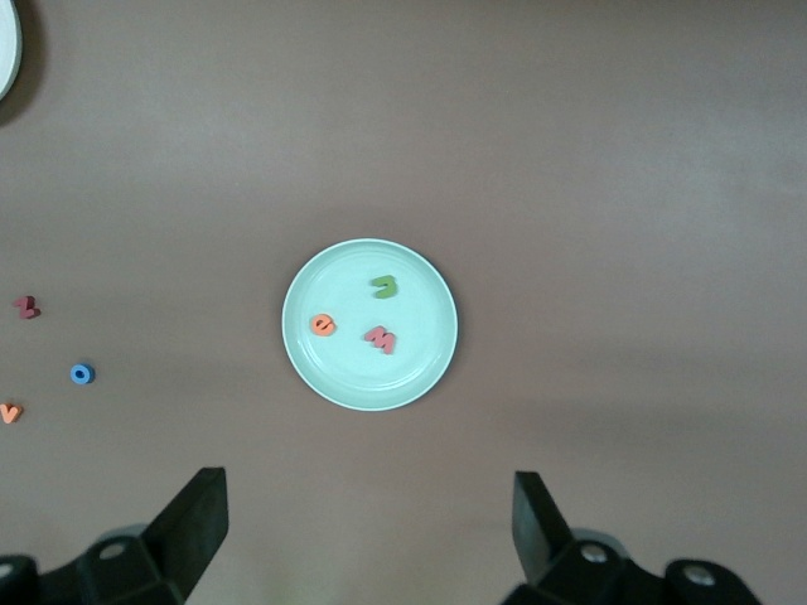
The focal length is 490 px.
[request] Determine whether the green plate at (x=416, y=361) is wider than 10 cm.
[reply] yes
